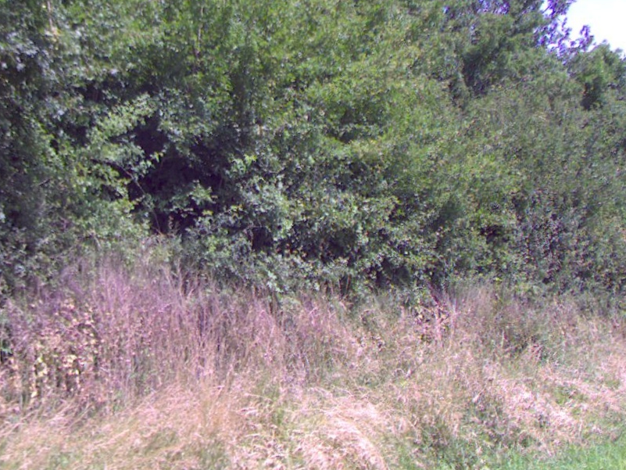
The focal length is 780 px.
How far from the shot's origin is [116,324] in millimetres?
7853

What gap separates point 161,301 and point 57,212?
1.59 metres

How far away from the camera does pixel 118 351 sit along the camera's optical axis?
25.1 ft

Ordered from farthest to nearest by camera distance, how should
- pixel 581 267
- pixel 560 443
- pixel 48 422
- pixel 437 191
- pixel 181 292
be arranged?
pixel 581 267
pixel 437 191
pixel 560 443
pixel 181 292
pixel 48 422

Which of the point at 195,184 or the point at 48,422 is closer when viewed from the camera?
the point at 48,422

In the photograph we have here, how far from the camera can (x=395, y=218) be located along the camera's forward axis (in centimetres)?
1306

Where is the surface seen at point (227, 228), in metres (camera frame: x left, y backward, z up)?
(1.08, -9.86, 0.08)

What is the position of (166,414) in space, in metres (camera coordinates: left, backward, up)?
(1.11, -5.78, -1.31)

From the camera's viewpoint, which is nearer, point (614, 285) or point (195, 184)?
point (195, 184)

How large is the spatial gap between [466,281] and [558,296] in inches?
136

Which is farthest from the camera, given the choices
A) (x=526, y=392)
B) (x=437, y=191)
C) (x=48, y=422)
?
(x=437, y=191)

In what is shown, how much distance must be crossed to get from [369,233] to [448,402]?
4.20m

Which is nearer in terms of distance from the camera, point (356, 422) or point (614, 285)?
point (356, 422)

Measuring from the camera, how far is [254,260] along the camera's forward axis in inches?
379

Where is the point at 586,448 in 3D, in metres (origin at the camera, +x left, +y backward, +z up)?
(-2.69, -8.47, -2.09)

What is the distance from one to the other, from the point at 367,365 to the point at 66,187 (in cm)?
448

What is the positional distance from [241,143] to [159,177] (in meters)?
1.32

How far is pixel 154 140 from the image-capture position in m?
10.2

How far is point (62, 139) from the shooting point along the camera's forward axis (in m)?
8.81

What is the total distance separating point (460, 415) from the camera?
757 centimetres

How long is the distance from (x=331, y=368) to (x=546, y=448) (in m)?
2.38

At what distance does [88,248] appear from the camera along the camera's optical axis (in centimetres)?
797

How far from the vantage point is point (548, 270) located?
648 inches
